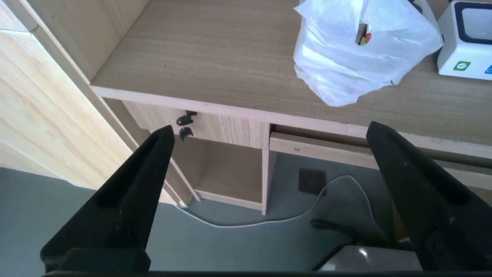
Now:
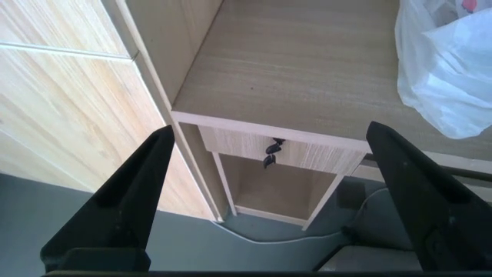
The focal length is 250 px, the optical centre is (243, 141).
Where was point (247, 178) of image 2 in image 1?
[208, 165]
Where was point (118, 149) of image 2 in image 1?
[60, 128]
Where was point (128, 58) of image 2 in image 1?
[26, 31]
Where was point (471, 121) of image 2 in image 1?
[344, 90]
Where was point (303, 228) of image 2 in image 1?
[262, 212]
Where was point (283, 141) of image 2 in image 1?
[195, 113]
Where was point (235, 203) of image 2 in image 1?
[195, 187]
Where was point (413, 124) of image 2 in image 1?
[302, 94]
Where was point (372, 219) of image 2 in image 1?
[330, 204]
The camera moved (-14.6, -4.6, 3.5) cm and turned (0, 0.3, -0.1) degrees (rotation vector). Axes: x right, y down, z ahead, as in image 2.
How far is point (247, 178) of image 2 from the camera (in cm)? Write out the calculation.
Match in image 1: (208, 165)
Lens distortion: small
Corrected for the turn = (208, 165) rotated by (0, -0.3, 0.1) degrees = (207, 165)
Disparity in x = 207 - 247 = -40 px
Pixels from centre = 207 - 243 = -36 px
Depth = (focal length * move right - pixels from centre * move ahead) / disparity = (250 * (-14.6) - (-36) * 3.5) / (-40) = (-3650 - (-126)) / (-40) = -3524 / (-40) = 88.1 cm
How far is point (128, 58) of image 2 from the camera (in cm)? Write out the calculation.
Match in image 1: (26, 31)
Lens distortion: small
Corrected for the turn = (26, 31) rotated by (0, -0.3, 0.1) degrees = (24, 30)
Disparity in x = 24 - 128 = -104 px
Pixels from centre = 24 - 243 = -219 px
Depth = (focal length * move right - pixels from centre * move ahead) / disparity = (250 * (-14.6) - (-219) * 3.5) / (-104) = (-3650 - (-766.5)) / (-104) = -2883.5 / (-104) = 27.7 cm
